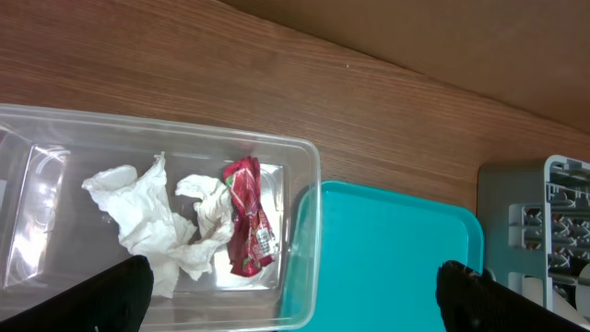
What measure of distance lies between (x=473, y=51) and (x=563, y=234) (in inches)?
12.92

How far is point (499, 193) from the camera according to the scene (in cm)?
46.3

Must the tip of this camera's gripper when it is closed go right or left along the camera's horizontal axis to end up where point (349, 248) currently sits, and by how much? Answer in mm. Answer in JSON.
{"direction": "right", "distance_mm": 75}

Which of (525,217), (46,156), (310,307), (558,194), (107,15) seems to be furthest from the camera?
(558,194)

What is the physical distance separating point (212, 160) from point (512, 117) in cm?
53.9

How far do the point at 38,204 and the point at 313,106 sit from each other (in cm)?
35.4

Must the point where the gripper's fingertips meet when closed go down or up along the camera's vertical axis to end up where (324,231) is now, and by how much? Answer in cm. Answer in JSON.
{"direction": "down", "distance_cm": 5.5}

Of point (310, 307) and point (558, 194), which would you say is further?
point (558, 194)

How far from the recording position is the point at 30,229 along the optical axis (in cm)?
32.1

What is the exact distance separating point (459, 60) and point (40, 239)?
58.8 centimetres

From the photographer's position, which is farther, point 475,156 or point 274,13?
point 475,156

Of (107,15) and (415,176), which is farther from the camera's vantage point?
(415,176)

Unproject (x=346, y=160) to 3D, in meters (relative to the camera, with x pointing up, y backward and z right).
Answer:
(0.009, -0.440, 0.072)

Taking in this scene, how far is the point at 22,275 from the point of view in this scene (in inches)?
12.32

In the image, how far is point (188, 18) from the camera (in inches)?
16.04

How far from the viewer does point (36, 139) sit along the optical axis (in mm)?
326

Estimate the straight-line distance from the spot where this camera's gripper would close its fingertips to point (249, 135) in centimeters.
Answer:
21.9

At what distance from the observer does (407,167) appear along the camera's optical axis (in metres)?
0.468

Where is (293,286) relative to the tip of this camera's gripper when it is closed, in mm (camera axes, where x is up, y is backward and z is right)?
(-116, -279, -3)

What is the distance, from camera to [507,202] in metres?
0.447

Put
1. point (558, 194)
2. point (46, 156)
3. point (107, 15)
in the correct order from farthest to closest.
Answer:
1. point (558, 194)
2. point (107, 15)
3. point (46, 156)

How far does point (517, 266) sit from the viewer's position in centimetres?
41.7

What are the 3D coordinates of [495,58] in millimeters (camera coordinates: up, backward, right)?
(156, -425, 285)

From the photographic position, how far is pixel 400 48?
0.447 meters

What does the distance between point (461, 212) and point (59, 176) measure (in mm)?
547

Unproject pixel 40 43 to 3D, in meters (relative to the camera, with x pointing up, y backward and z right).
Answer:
(0.147, -0.353, -0.306)
